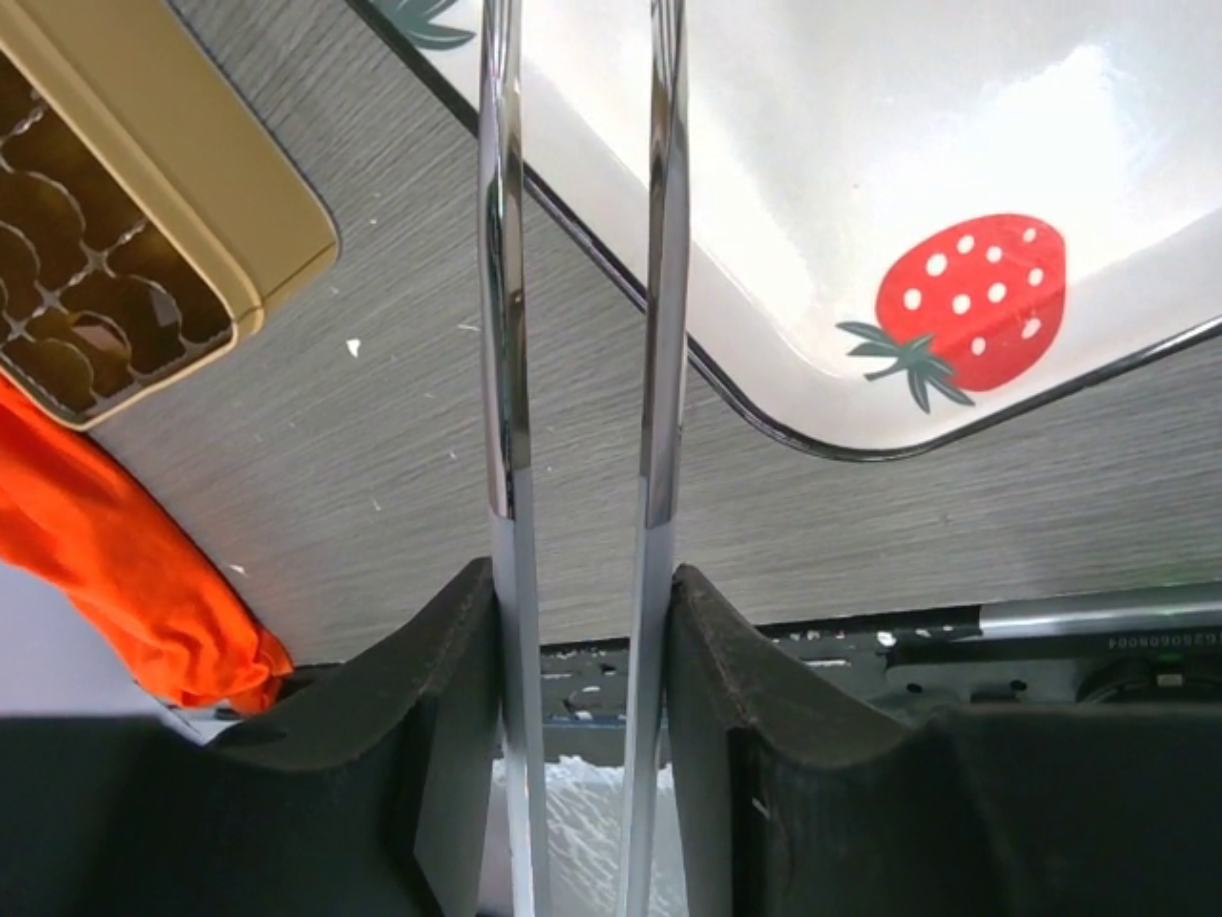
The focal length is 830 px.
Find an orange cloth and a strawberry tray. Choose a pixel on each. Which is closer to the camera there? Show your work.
Orange cloth: at (63, 514), depth ≈ 50.2 cm
Strawberry tray: at (1020, 186), depth ≈ 19.8 cm
Comparison: 19.8 < 50.2
Closer to the camera: strawberry tray
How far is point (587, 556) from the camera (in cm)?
38.3
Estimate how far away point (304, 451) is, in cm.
42.3
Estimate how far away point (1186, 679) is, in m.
0.27
